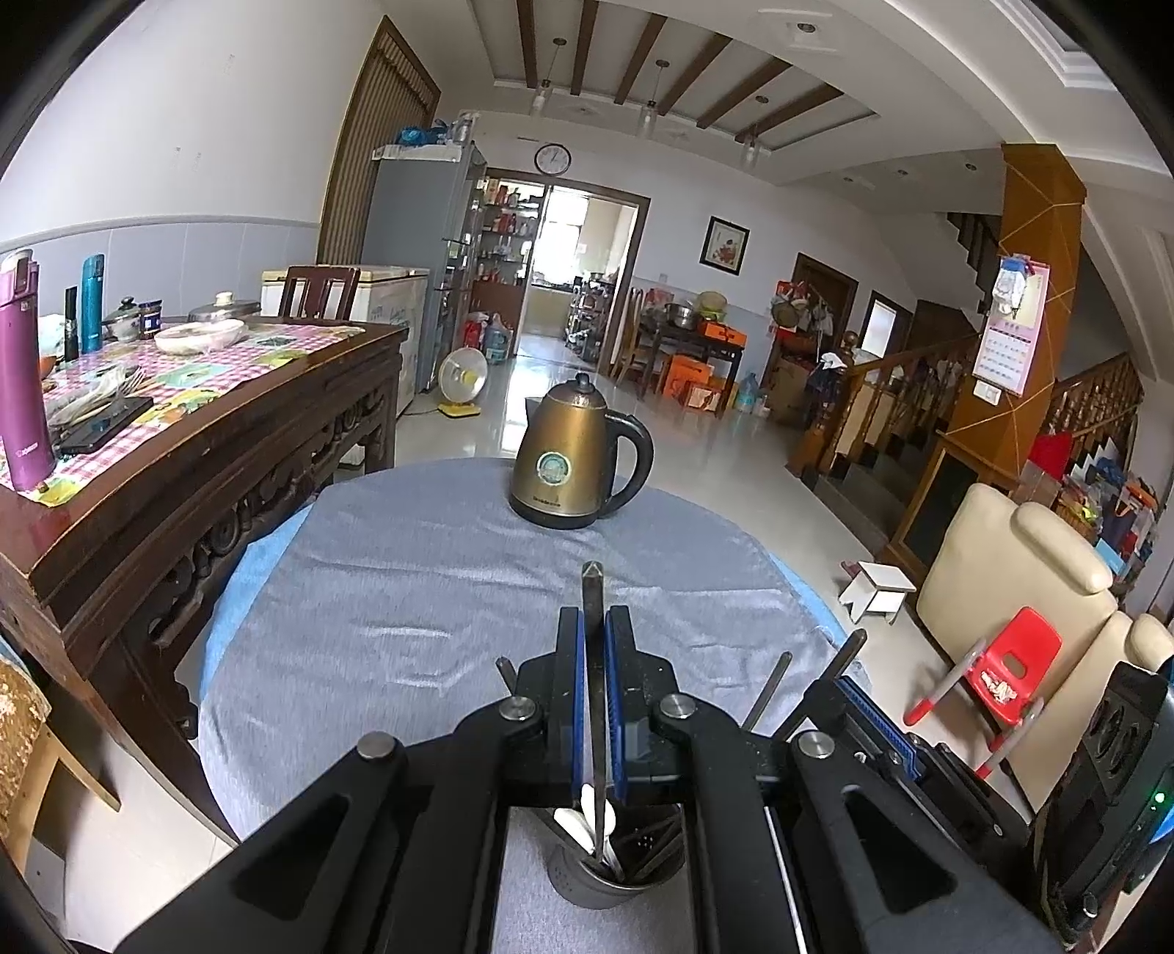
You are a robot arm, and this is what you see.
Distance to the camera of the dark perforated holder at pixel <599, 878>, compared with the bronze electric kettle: closer.
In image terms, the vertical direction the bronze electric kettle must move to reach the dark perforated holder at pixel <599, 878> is down.
